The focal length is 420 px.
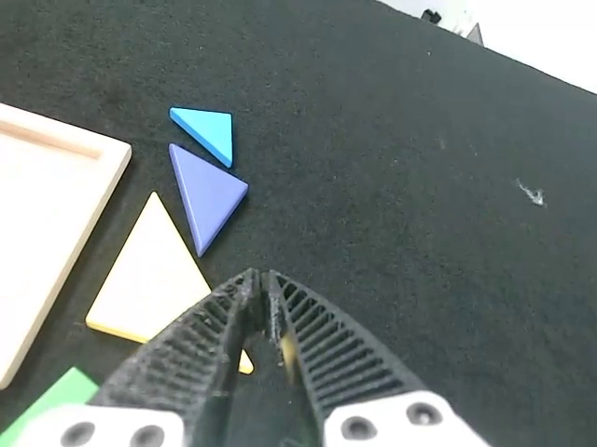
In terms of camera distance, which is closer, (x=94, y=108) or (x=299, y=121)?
(x=94, y=108)

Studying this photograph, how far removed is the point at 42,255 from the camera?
0.176 metres

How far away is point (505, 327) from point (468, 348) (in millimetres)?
28

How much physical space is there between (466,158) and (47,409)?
0.264 m

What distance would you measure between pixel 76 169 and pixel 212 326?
0.137 metres

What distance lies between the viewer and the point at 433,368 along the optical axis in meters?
0.198

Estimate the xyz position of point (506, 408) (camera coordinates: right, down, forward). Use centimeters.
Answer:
(9.9, 8.9, 19.8)

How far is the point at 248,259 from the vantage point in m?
0.202

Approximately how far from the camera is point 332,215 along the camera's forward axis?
0.229m

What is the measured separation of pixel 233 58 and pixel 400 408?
9.77 inches

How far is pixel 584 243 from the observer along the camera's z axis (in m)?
0.269

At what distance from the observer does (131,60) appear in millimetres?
251

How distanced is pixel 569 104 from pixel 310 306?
0.346m

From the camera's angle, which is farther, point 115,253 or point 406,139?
point 406,139

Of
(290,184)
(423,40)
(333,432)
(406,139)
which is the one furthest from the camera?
(423,40)

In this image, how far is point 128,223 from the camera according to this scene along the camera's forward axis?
19.7cm

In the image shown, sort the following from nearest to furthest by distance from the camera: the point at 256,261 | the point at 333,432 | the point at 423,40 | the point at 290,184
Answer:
1. the point at 333,432
2. the point at 256,261
3. the point at 290,184
4. the point at 423,40

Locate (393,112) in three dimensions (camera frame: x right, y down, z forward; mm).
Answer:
(68, -71, 289)

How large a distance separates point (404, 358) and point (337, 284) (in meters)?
0.046

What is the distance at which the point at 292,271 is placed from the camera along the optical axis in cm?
20.5

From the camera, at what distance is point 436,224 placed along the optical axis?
0.245m

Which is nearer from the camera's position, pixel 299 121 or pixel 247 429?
pixel 247 429

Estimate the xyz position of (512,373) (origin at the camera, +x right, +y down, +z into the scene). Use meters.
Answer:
(0.107, 0.077, 0.208)
